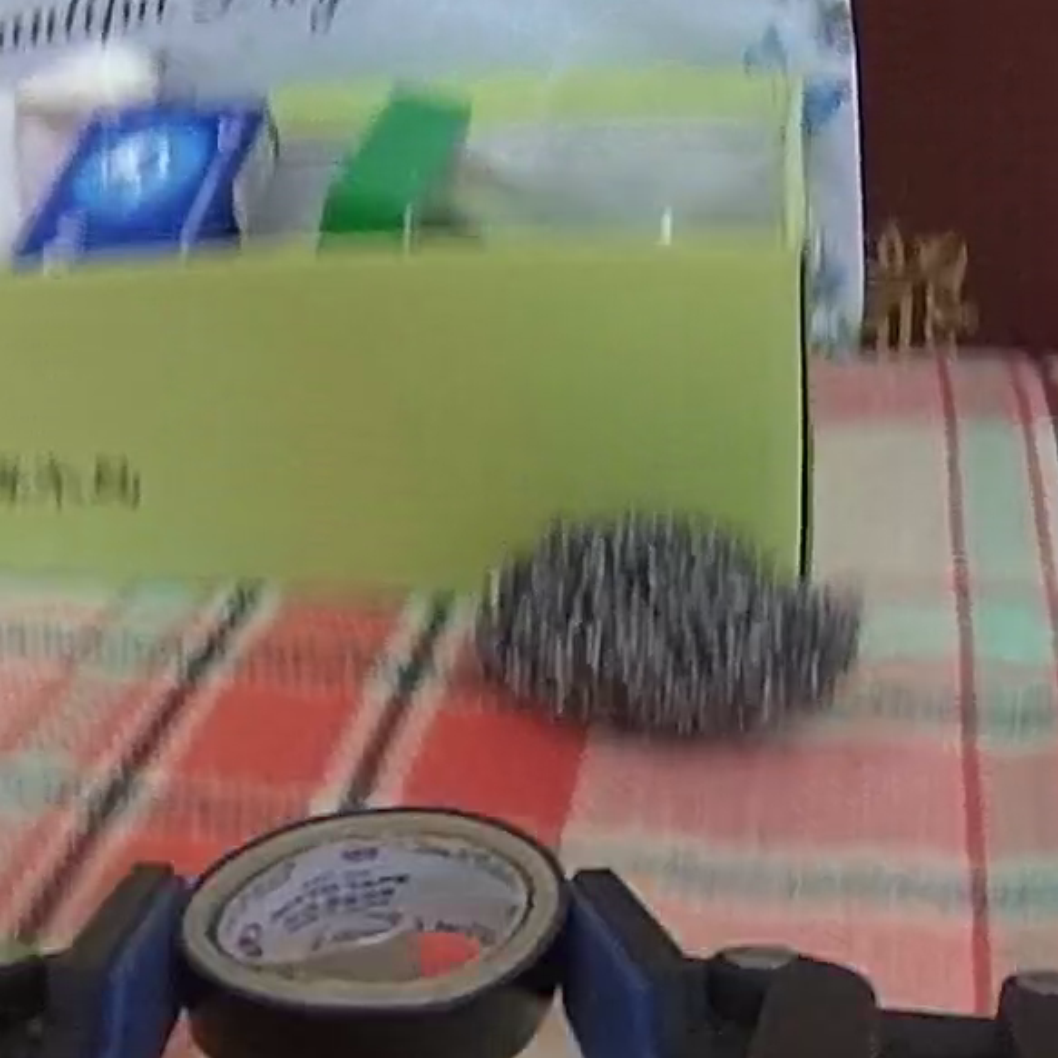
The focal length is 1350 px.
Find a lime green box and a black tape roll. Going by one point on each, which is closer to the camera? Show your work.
Lime green box: pixel (347, 405), depth ≈ 29.5 cm
Black tape roll: pixel (296, 986), depth ≈ 11.8 cm
Compare the depths: 11.8 < 29.5
Closer to the camera: black tape roll
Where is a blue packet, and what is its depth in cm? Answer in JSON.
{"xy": [156, 176], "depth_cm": 35.6}
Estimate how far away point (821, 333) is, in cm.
42.0
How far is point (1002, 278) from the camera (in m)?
0.394
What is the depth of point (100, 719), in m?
0.299
